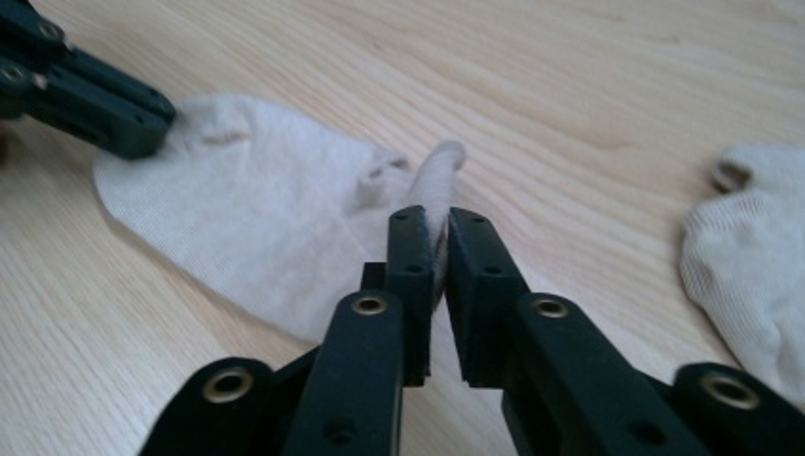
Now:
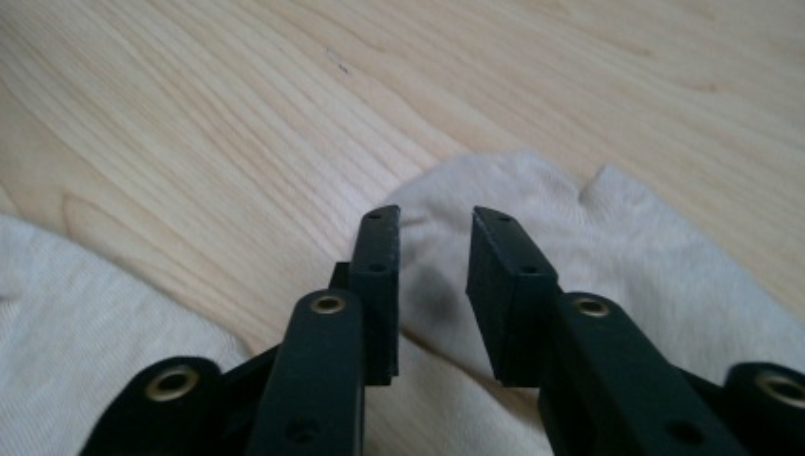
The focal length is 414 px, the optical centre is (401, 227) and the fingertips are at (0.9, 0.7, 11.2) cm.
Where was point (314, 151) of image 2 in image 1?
[359, 99]
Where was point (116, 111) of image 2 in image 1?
[219, 86]
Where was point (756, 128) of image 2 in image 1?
[712, 65]
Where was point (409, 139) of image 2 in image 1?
[429, 88]
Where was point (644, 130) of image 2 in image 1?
[616, 72]
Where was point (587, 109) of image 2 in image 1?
[569, 61]
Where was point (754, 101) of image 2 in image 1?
[711, 46]
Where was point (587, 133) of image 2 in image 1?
[569, 78]
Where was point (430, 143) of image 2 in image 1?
[445, 89]
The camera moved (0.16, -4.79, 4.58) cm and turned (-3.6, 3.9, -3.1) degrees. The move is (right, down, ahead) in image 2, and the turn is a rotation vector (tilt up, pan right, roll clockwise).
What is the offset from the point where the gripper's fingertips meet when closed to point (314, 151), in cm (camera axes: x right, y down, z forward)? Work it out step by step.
Same point in image 1: (359, 99)
Lens distortion: small
With the camera's turn undone = (359, 99) rotated by (3.6, -3.9, 3.1) degrees = (337, 66)
Disparity in y = 66 - 151 = -85 px
Pixels from centre = 66 - 227 = -161 px
Depth = (focal length * move down - pixels from centre * move ahead) / disparity = (414 * (-4.79) - (-161) * 4.58) / (-85) = (-1983.06 - (-737.38)) / (-85) = -1245.68 / (-85) = 14.7 cm
Right of the camera = (x - centre x) * depth / focal length = (314 - 401) * 14.7 / 414 = -3.1 cm
Down from the camera = (y - centre y) * depth / focal length = (151 - 227) * 14.7 / 414 = -2.7 cm
Offset = (right, down, depth) - fingertips = (-3.1, -2.7, 14.7) - (0.9, 0.7, 11.2) = (-4.0, -3.4, 3.5) cm
Between the fingers? no
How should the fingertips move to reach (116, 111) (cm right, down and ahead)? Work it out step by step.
Same point in image 1: (219, 86)
Lens distortion: small
With the camera's turn undone = (219, 86) rotated by (3.6, -3.9, 3.1) degrees = (188, 40)
Disparity in x = 188 - 116 = 72 px
Pixels from centre = 188 - 401 = -213 px
Depth = (focal length * move right - pixels from centre * move ahead) / disparity = (414 * 0.16 - (-213) * 4.58) / 72 = (66.24 - (-975.54)) / 72 = 1041.78 / 72 = 14.5 cm
Right of the camera = (x - centre x) * depth / focal length = (116 - 401) * 14.5 / 414 = -10.0 cm
Down from the camera = (y - centre y) * depth / focal length = (111 - 227) * 14.5 / 414 = -4.1 cm
Offset = (right, down, depth) - fingertips = (-10.0, -4.1, 14.5) - (0.9, 0.7, 11.2) = (-10.9, -4.8, 3.3) cm
Between the fingers? no
